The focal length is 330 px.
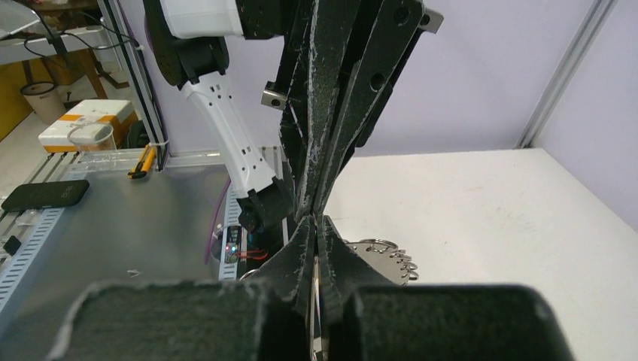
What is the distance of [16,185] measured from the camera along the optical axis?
5.948 ft

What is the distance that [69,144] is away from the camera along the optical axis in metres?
1.089

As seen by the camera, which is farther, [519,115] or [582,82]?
[519,115]

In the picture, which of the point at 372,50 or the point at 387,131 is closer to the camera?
the point at 372,50

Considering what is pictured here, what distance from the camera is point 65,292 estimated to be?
53.7cm

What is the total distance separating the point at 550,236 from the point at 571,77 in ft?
1.368

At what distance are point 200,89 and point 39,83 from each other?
260.4cm

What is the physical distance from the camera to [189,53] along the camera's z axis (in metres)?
0.453

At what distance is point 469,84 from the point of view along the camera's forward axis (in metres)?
0.791

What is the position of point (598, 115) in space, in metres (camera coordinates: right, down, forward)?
(0.638, -0.155, 0.736)

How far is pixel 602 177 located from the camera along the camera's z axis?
2.427 ft

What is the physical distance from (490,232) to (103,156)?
0.916 metres

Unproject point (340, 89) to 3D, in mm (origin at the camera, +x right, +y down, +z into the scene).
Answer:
(11, -48, 166)

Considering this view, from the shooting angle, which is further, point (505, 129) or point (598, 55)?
point (505, 129)

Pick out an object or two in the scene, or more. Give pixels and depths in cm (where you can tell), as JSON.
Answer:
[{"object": "keyring", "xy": [387, 252]}, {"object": "black phone", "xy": [46, 192], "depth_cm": 69.3}]

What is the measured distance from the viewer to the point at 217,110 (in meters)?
0.491

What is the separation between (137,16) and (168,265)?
46.8 centimetres

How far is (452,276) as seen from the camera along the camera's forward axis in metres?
0.586
